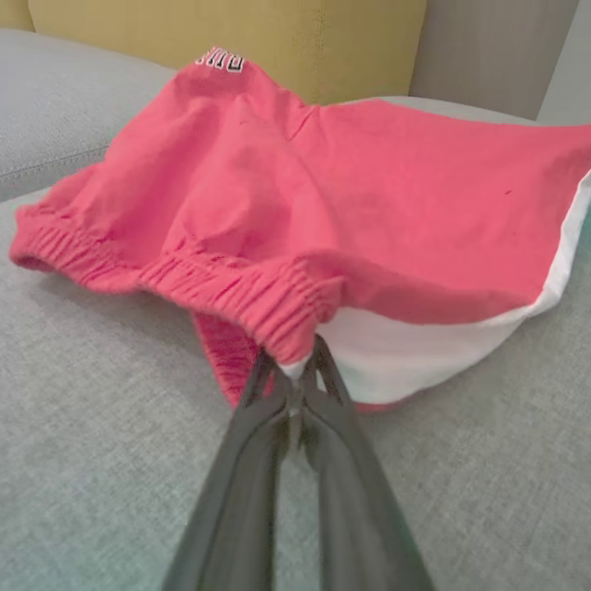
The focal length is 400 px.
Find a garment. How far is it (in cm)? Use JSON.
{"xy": [367, 222], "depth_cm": 21.0}
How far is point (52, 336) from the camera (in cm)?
15.5
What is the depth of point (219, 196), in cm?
15.2
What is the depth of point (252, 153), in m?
0.172
